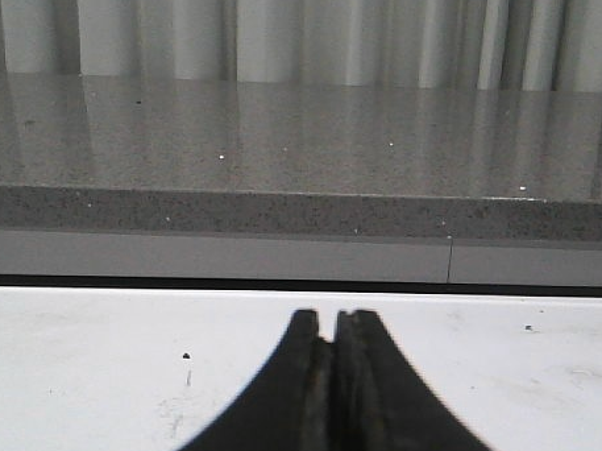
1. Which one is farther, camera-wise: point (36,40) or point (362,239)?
point (36,40)
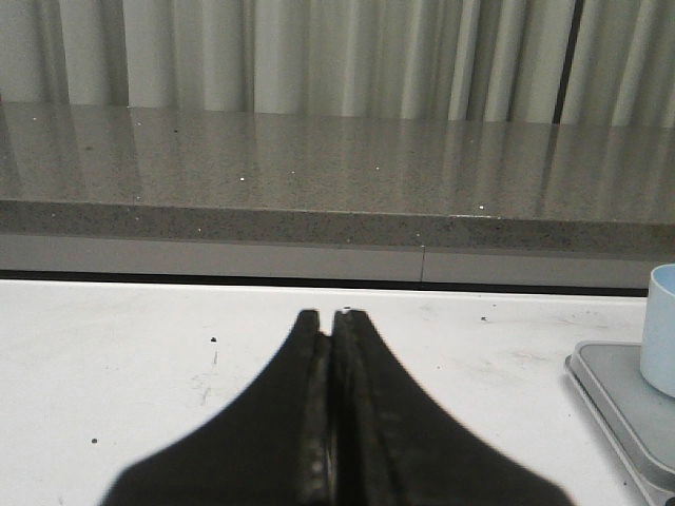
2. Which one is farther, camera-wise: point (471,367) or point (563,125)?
point (563,125)
